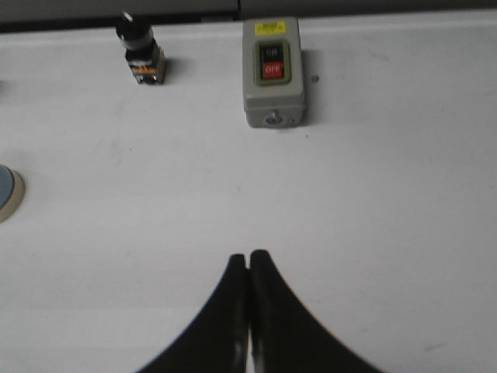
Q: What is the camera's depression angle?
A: 63°
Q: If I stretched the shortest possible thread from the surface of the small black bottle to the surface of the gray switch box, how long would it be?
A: 91 millimeters
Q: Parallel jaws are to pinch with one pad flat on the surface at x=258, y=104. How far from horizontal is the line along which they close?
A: 5°
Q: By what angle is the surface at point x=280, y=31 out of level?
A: 2°
